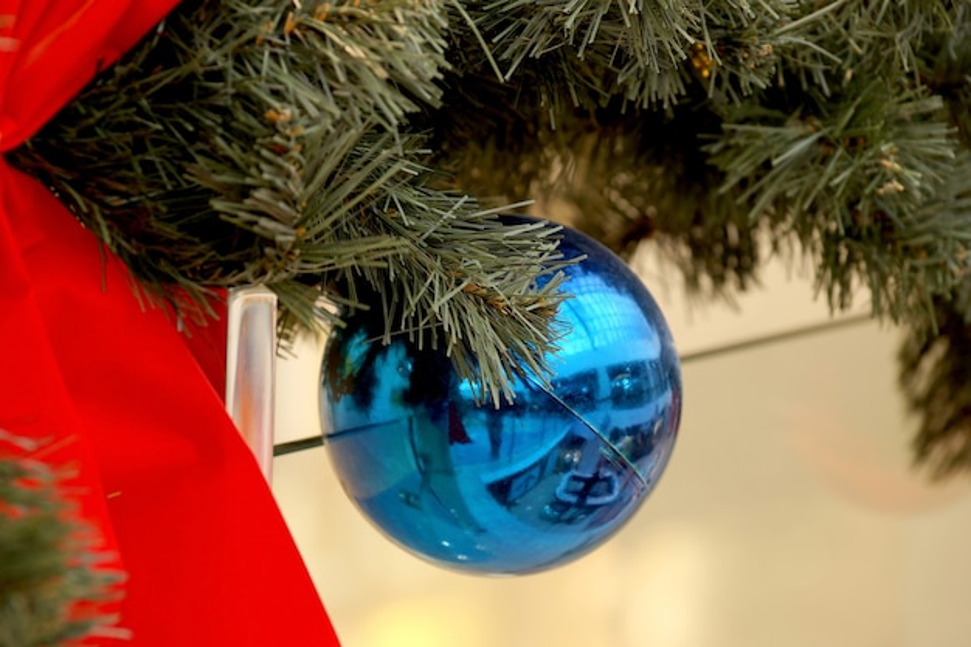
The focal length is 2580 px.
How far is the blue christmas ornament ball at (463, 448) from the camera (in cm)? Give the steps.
Edge pixels: (336, 476), (673, 340)
Physical size ~ 13.6 cm
Size in the image = sqrt((673 - 336)**2 + (476 - 340)**2) = 363 px
Distance from the camera = focal length * physical size / size in the image = 2580 * 13.6 / 363 = 96.7 cm
